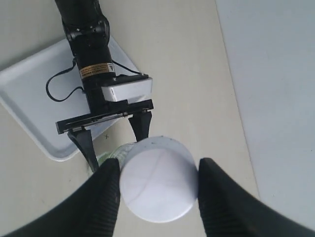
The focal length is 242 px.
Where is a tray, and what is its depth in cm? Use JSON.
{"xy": [30, 98], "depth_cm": 45.0}
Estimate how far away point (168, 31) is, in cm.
63.9
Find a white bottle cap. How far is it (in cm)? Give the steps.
Pixel: (158, 178)
Endpoints: (158, 137), (158, 222)
Apparent span = 222 - 137 = 85 px
True span ≈ 3.7 cm
Depth = focal length * true span / apparent span = 242 * 3.7 / 85 = 10.5 cm
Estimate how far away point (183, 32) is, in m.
0.661
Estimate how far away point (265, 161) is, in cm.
59.9
